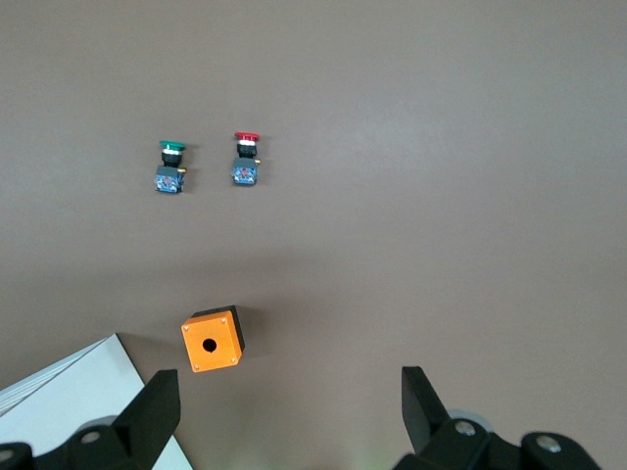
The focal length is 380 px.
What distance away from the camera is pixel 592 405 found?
652 mm

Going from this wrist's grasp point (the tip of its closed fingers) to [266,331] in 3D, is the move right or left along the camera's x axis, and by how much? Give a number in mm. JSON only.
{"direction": "left", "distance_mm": 71}

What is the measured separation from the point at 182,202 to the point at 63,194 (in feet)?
0.643

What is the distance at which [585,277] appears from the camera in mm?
623

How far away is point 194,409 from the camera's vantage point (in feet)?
2.160

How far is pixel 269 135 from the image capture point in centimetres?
59.8

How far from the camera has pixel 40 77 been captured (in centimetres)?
58.7

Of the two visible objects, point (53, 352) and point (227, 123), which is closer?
point (227, 123)

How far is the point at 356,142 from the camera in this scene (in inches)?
23.54

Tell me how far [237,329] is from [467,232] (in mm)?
407

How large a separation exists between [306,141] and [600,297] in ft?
1.808

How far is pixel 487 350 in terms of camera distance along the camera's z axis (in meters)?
0.641

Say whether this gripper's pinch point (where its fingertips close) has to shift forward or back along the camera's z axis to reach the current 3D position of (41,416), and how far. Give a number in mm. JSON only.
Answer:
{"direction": "forward", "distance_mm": 270}

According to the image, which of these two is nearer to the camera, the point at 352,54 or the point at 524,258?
the point at 352,54

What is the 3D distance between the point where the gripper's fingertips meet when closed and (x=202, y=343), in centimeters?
45.7

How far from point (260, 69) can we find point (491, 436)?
0.590 metres

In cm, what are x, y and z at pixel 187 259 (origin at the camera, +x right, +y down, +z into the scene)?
(-21.1, 3.9, 62.4)

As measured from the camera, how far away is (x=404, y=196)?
23.94 inches

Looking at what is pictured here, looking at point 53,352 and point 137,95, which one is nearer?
point 137,95

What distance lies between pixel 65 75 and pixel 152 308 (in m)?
0.394

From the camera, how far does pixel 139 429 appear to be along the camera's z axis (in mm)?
116

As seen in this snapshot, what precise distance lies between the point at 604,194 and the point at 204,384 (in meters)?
0.735

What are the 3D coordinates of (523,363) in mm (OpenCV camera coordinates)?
(356, 218, 643)

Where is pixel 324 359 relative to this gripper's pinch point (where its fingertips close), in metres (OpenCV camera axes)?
(0.026, 0.150, 0.481)

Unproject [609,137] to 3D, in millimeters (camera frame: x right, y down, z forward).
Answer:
(464, -156, 593)
